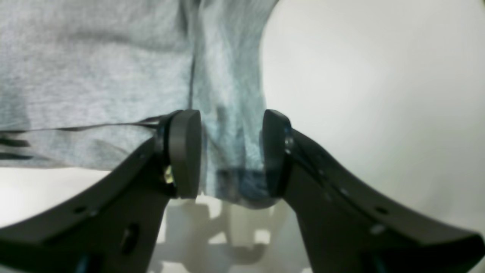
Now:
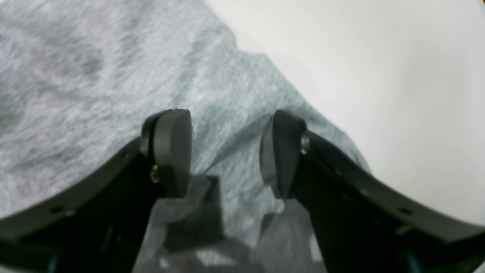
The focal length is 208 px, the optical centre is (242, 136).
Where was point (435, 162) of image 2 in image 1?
[295, 10]
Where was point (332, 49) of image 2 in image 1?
out of view
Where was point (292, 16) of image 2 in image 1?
out of view
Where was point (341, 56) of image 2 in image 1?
out of view
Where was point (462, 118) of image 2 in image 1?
out of view
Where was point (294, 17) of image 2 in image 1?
out of view
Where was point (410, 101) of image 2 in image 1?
out of view
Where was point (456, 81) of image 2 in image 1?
out of view
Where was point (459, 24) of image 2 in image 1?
out of view
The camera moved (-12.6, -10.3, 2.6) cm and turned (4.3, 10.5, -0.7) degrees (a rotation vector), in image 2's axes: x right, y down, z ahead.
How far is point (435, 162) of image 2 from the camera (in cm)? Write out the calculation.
In image 1: (295, 10)
Lens distortion: small
With the camera's turn undone = (295, 10) rotated by (-4.3, -10.5, 0.7) degrees = (256, 34)
Shift in x = 256 - 435 = -179 px
Pixels from centre = 256 - 242 = 14 px
Depth = (focal length * move right - pixels from centre * move ahead) / shift = (208 * (-12.6) - 14 * 2.6) / (-179) = (-2620.8 - 36.4) / (-179) = -2657.2 / (-179) = 14.8 cm
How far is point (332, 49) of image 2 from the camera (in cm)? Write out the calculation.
In image 1: out of view, so can't triangulate
Estimated depth: about 13.6 cm
